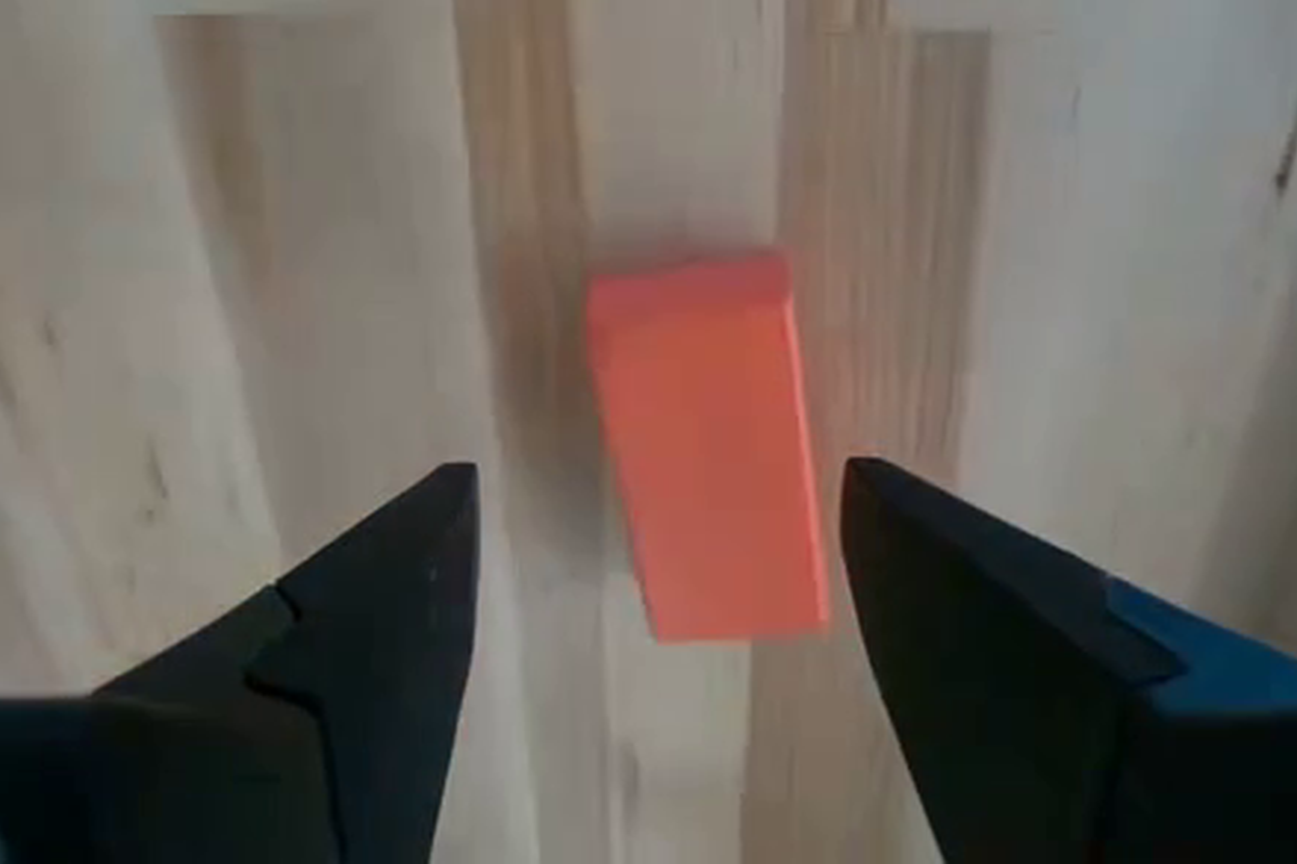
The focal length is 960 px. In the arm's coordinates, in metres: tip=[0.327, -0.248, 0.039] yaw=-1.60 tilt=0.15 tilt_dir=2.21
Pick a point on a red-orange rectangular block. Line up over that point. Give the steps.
Red-orange rectangular block: pixel (691, 322)
Spot straight below the gripper: (680, 381)
Error right in the image ≈ 0.001 m
Error up in the image ≈ 0.008 m
Image right, in the arm's axes = (cos(yaw), sin(yaw)) = (cos(-1.60), sin(-1.60)) = (-0.029, -1.000)
Image up, in the arm's axes = (-sin(yaw), cos(yaw)) = (1.000, -0.029)
Move = error right × image right + error up × image up = 0.001 × (-0.029, -1.000) + 0.008 × (1.000, -0.029) = (0.008, -0.001) m
Goal = tip + move = (0.327, -0.248) + (0.008, -0.001) = (0.335, -0.249) m
Distance to move = √(0.008² + (-0.001)²) = 0.008 m
Lined up before the move (within 0.02 m)? 0.008 < 0.02, so yes
